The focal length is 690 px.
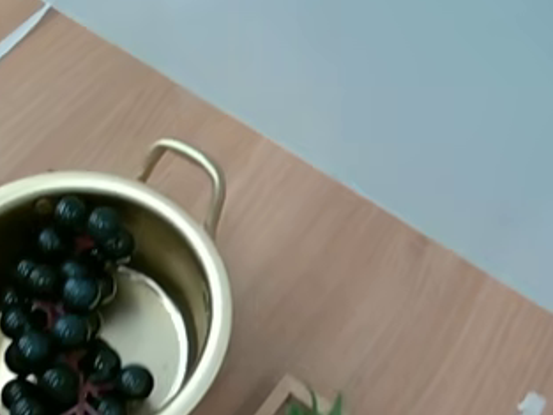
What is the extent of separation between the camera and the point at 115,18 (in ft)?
1.664

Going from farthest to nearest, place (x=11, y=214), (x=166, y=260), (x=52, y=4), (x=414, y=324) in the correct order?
1. (x=52, y=4)
2. (x=414, y=324)
3. (x=166, y=260)
4. (x=11, y=214)

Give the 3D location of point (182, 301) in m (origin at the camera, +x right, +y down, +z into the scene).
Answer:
(-0.055, 0.055, 0.398)

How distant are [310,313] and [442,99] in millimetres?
148

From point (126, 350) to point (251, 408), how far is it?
81 millimetres

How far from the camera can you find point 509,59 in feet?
1.114

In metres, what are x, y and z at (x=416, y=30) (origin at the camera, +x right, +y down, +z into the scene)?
(0.069, -0.087, 0.360)

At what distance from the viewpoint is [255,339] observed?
1.353 feet

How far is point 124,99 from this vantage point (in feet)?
1.655

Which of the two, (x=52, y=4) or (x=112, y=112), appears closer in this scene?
(x=112, y=112)

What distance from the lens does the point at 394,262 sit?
45.3cm

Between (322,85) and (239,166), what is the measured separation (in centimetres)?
8.9

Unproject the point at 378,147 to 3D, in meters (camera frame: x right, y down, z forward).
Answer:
(0.062, -0.036, 0.435)

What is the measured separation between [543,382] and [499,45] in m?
0.208

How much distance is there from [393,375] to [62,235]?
0.692 ft

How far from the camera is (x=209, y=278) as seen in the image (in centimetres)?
35.1

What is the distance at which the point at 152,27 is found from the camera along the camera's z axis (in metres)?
0.488

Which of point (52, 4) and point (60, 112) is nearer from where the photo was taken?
point (60, 112)

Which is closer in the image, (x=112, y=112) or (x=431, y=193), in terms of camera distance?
(x=431, y=193)

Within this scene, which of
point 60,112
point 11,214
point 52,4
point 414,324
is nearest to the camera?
point 11,214

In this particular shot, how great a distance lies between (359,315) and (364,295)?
1.4 cm

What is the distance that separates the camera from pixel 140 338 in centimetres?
39.4

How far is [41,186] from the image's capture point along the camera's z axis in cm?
37.1
